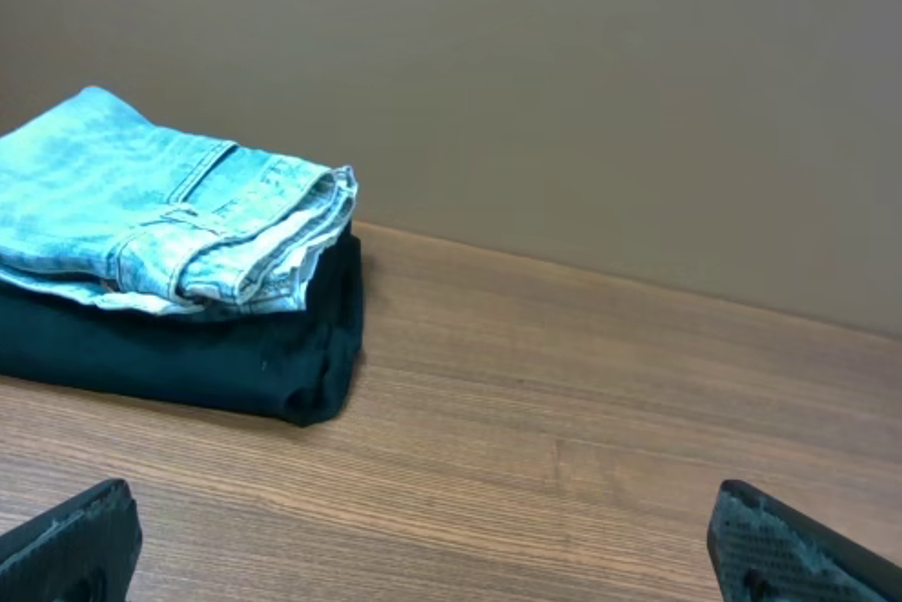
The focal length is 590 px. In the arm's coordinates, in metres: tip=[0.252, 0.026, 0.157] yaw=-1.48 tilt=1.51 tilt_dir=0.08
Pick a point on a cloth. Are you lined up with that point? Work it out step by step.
Cloth: pixel (110, 210)
Going straight down, the gripper lands: below the picture
Gap right in the picture ≈ -0.182 m
Gap up in the picture ≈ 0.280 m
Picture right, in the arm's axes = (cos(yaw), sin(yaw)) = (cos(-1.48), sin(-1.48)) = (0.091, -0.996)
Picture up, in the arm's axes = (-sin(yaw), cos(yaw)) = (0.996, 0.091)
Move = gap right × picture right + gap up × picture up = -0.182 × (0.091, -0.996) + 0.280 × (0.996, 0.091) = (0.262, 0.207) m
Goal = tip + move = (0.252, 0.026) + (0.262, 0.207) = (0.514, 0.233) m
Distance to move = √(0.262² + 0.207²) = 0.334 m
Lined up (within 0.02 m)? 0.334 ≥ 0.02, so no
